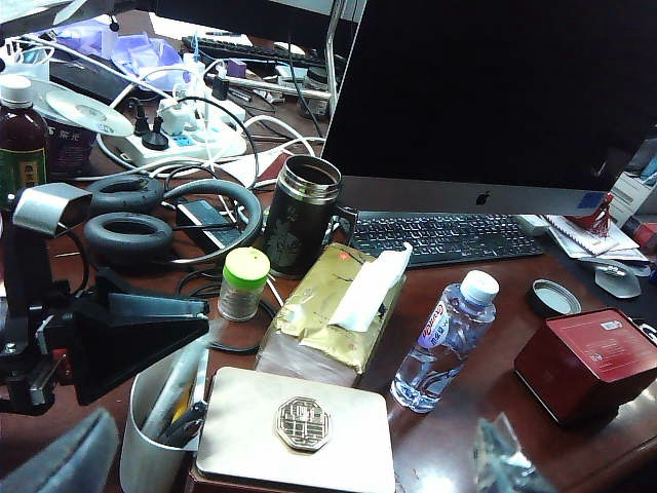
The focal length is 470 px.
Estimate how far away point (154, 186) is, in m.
0.648
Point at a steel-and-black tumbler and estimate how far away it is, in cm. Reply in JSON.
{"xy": [302, 210], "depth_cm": 59.0}
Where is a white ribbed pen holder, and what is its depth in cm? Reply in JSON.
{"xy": [145, 448], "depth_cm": 33.1}
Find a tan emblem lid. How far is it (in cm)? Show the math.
Location: (298, 426)
Edges: (276, 420), (329, 429)
Span in pixels = √((329 - 276)² + (429 - 420)²) = 54 px
Actual span ≈ 4.3 cm
Depth = focal length · actual span / span in pixels = 470 · 4.3 / 54 = 37.4 cm
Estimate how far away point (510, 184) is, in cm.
80.8
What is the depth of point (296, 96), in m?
1.128
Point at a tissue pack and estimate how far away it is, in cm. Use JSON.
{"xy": [329, 308], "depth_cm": 49.1}
